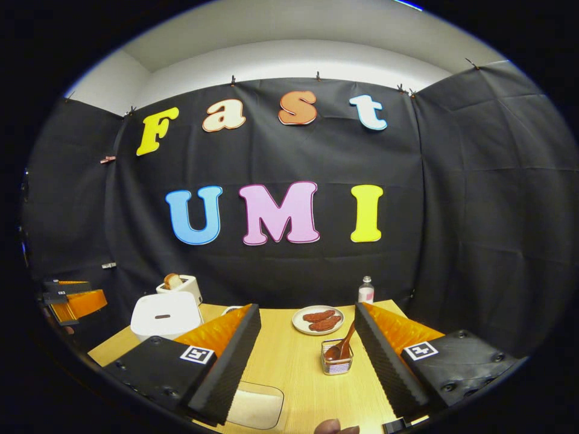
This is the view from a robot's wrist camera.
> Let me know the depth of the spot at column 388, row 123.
83.5 cm.
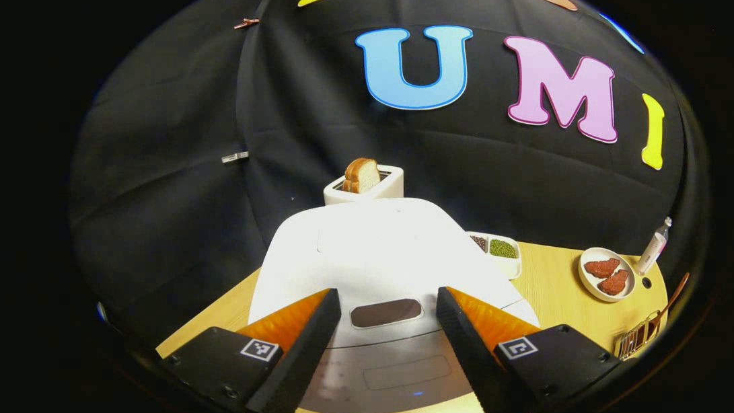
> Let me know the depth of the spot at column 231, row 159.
69.8 cm.
